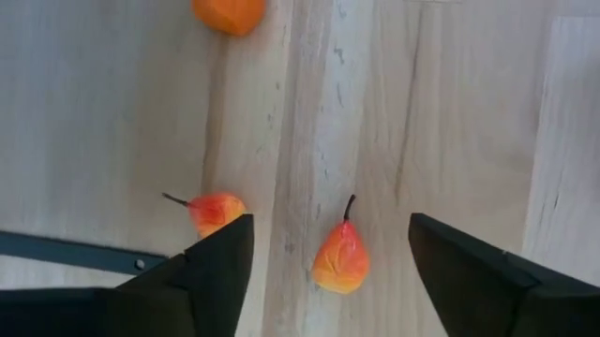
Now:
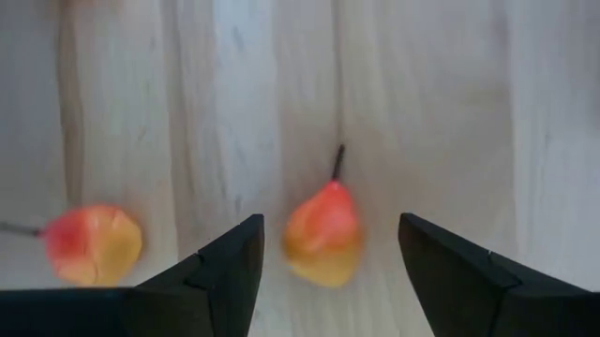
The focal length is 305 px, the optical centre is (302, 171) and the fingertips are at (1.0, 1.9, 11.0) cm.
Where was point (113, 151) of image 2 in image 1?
[238, 157]
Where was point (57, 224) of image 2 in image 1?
[204, 201]
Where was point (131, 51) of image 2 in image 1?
[262, 89]
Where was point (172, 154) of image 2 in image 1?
[278, 167]
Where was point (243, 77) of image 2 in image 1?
[337, 121]
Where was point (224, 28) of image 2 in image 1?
[330, 84]
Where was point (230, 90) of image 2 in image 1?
[326, 128]
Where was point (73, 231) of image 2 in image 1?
[216, 208]
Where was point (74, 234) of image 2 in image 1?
[217, 210]
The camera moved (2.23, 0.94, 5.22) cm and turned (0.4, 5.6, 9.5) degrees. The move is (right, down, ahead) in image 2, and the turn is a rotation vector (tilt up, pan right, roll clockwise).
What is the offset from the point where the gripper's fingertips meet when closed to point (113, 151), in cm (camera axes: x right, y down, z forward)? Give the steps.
In image 1: (238, 157)
Lens distortion: small
With the camera's turn undone = (238, 157) rotated by (-0.4, -5.6, -9.5) degrees = (205, 172)
Shift in x = 205 − 113 = 92 px
Pixels from centre = 205 − 302 = -97 px
Depth = (focal length × move right − pixels from centre × move ahead) ÷ shift = (305 × 2.23 − (-97) × 5.22) ÷ 92 = (680.15 − (-506.34)) ÷ 92 = 1186.49 ÷ 92 = 12.9 cm
Right of the camera = (x − centre x) × depth ÷ focal length = (113 − 302) × 12.9 ÷ 305 = -8.0 cm
Down from the camera = (y − centre y) × depth ÷ focal length = (151 − 171) × 12.9 ÷ 305 = -0.8 cm
Offset = (right, down, depth) − fingertips = (-8.0, -0.8, 12.9) − (1.0, 1.9, 11.0) = (-9.0, -2.7, 1.9) cm
Between the fingers? no
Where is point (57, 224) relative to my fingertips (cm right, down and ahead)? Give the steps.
In image 1: (204, 201)
Lens distortion: small
With the camera's turn undone = (204, 201) rotated by (-0.4, -5.6, -9.5) degrees = (177, 223)
Shift in x = 177 − 57 = 120 px
Pixels from centre = 177 − 302 = -125 px
Depth = (focal length × move right − pixels from centre × move ahead) ÷ shift = (305 × 2.23 − (-125) × 5.22) ÷ 120 = (680.15 − (-652.5)) ÷ 120 = 1332.65 ÷ 120 = 11.1 cm
Right of the camera ≈ -9.1 cm
Down from the camera ≈ 1.9 cm
Offset = (right, down, depth) − fingertips = (-9.1, 1.9, 11.1) − (1.0, 1.9, 11.0) = (-10.1, 0.0, 0.1) cm
Between the fingers? no
